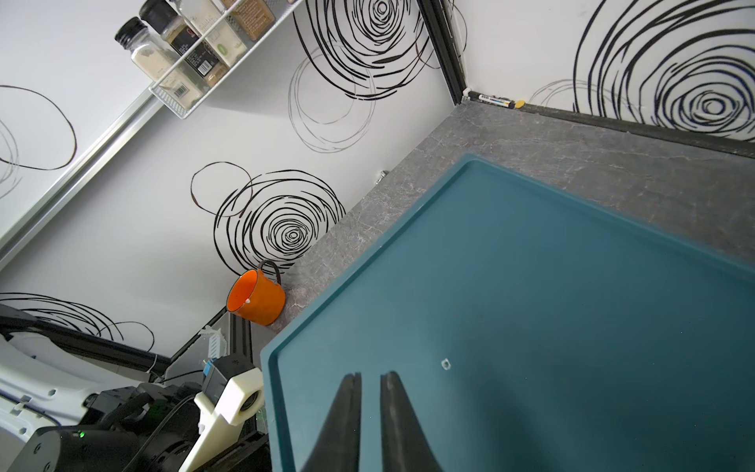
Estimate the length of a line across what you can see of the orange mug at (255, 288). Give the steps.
Physical span ≈ 11.1 cm
Edges: (237, 280), (284, 302)
Span in the image = √((284 − 237)² + (302 − 280)²) = 52 px
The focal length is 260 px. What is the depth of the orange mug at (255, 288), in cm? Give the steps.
Depth = focal length × physical span / span in the image = 260 × 11.1 / 52 = 55.5 cm
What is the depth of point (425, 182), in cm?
54.2
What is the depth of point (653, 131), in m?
0.356
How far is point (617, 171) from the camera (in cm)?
34.7
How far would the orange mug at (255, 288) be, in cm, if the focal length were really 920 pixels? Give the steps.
Depth = focal length × physical span / span in the image = 920 × 11.1 / 52 = 196.4 cm
